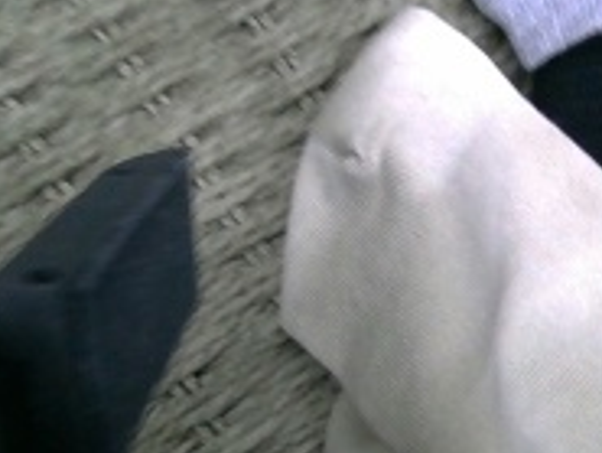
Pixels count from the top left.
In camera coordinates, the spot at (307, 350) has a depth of 158 mm.
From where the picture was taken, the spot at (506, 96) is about 140 mm away.
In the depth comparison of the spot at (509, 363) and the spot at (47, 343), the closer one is the spot at (47, 343).
